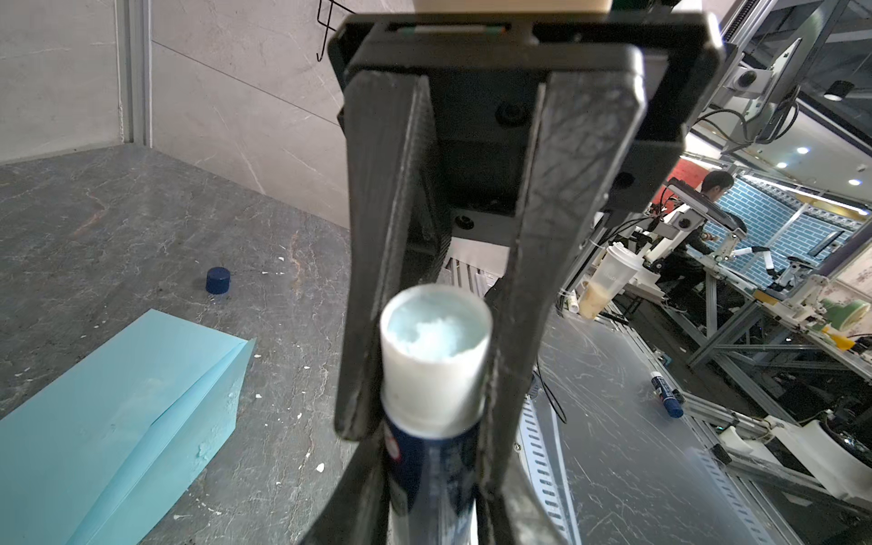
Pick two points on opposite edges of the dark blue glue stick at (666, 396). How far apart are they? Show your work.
Real span ≈ 10.4 cm
Endpoints: (652, 372), (679, 417)
Span in the image = √((679 − 652)² + (417 − 372)²) = 52 px
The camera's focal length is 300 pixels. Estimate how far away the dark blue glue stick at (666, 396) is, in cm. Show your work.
Distance = focal length × real span / span in the image = 300 × 10.4 / 52 = 60.0 cm
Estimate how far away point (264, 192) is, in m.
0.72
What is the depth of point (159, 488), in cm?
23.6
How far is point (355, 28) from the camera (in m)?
0.09
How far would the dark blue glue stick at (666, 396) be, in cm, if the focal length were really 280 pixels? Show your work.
Distance = focal length × real span / span in the image = 280 × 10.4 / 52 = 56.0 cm
